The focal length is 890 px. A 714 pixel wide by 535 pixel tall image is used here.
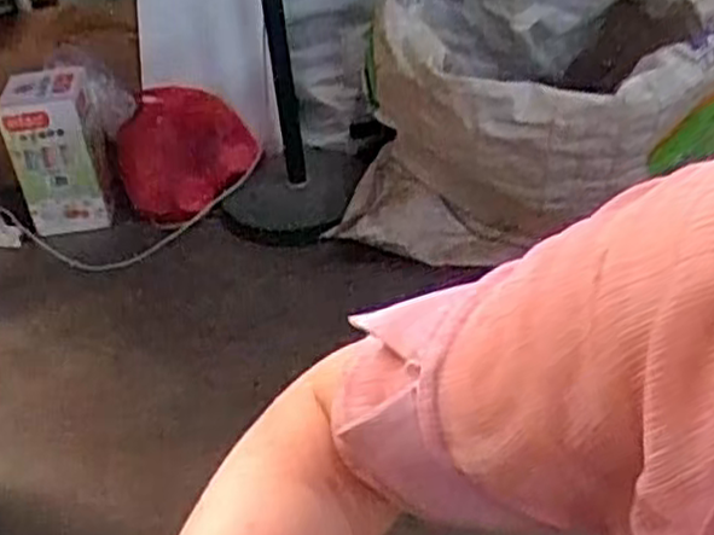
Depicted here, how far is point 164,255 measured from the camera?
161.8 centimetres

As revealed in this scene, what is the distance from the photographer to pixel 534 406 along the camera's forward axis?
0.29 m

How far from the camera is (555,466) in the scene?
0.29m

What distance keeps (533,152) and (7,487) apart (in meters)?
0.92

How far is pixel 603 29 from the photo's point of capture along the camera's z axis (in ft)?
5.27

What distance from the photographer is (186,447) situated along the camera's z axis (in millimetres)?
1367

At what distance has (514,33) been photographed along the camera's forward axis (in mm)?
1582

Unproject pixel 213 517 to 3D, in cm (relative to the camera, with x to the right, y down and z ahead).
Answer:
(-6.1, 10.6, 37.2)

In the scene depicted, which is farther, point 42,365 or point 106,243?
point 106,243

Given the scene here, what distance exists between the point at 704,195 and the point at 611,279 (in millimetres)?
34

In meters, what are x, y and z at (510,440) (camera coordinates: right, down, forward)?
(0.052, 0.058, 0.297)

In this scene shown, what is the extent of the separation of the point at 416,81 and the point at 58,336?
2.434 feet

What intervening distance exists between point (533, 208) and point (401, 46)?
0.33 meters

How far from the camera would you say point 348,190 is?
1.84 m

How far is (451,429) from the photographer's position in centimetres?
32.6

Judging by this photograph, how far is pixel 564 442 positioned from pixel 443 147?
1.17 metres

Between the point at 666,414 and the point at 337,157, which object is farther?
the point at 337,157

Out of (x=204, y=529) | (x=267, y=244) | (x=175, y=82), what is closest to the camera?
(x=204, y=529)

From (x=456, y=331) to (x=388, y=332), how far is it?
0.03 meters

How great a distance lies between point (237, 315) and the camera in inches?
56.52

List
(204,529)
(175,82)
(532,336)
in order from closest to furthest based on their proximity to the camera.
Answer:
1. (532,336)
2. (204,529)
3. (175,82)

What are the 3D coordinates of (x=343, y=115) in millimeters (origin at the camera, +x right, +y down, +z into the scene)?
(-26, -294, 1721)
